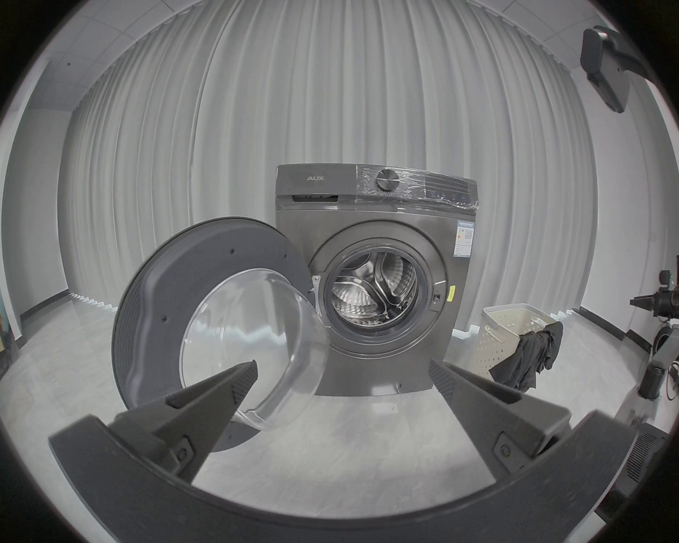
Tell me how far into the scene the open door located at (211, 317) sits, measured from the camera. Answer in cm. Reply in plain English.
The open door located at (211, 317) lies at roughly 22.3 cm from the camera.
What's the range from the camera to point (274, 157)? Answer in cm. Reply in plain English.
From where the picture was taken, point (274, 157) is about 81.3 cm away.
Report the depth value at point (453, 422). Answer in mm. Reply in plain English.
In this image, the depth of point (453, 422) is roughly 514 mm.
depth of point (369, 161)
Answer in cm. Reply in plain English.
The depth of point (369, 161) is 89.0 cm.
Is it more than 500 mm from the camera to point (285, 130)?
yes
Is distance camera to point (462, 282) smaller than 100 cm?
yes
